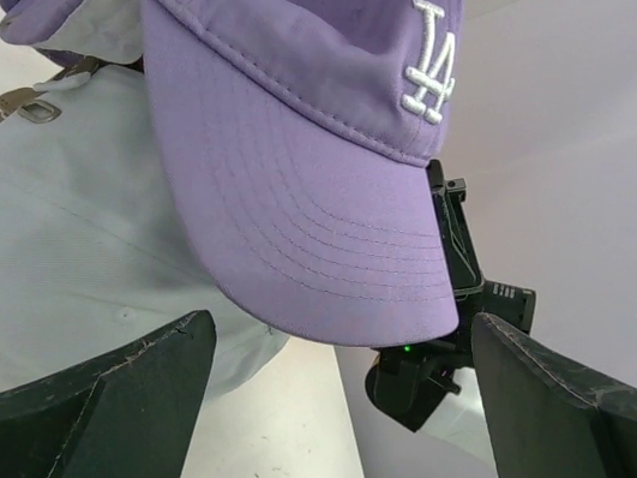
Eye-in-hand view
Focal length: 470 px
Question: Which direction in the image, down or up, should the purple brim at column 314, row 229 be moved toward the purple cap at column 301, row 90?
Answer: up

Question: For reaching the white cap at column 91, row 266, does the purple cap at column 301, row 90 go up or down in the picture?
Answer: down

Question: In terms of the image's left and right, which way does the purple cap at column 301, row 90 go to reach the white cap at column 91, row 266?
Answer: left

Question: Is 1 centimeter of forward travel enough to carry the fingertips beyond the point where they line up with the purple brim?
Answer: nope

Question: in the image, relative to the purple brim, is the white cap at column 91, row 266 left or right?
Answer: left

